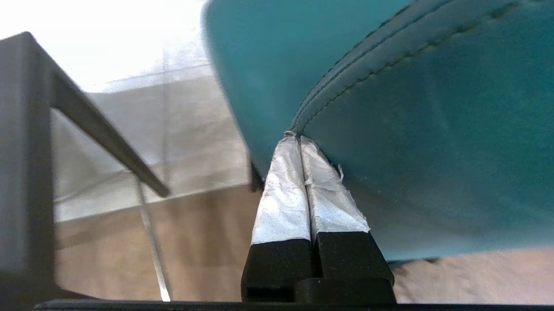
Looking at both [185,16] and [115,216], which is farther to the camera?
[185,16]

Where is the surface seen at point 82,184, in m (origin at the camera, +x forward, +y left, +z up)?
(0.890, 0.617, -0.081)

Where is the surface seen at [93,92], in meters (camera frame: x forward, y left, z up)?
(1.096, 0.716, 0.262)

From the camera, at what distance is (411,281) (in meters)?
0.740

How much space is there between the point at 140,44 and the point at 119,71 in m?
0.181

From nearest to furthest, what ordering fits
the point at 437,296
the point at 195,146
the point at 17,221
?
the point at 17,221
the point at 437,296
the point at 195,146

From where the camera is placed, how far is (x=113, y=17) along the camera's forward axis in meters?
1.365

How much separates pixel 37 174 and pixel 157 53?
106.8cm

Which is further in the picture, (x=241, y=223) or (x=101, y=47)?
(x=101, y=47)

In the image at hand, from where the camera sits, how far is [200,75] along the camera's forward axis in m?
1.147

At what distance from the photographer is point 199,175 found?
2.984 ft

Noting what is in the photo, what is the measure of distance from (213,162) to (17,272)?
686 mm

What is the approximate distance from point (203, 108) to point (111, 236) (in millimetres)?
525

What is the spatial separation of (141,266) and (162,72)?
0.771m

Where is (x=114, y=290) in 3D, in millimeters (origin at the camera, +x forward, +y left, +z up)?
(735, 427, -347)

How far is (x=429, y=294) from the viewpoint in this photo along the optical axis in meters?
0.719

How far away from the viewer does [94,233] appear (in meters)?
0.808

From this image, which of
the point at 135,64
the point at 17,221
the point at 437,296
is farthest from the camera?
the point at 135,64

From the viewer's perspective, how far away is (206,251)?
785mm

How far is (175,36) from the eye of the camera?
1282 mm

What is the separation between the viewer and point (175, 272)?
75.6 centimetres

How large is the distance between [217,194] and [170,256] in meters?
0.217

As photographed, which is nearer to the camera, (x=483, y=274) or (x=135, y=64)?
(x=483, y=274)
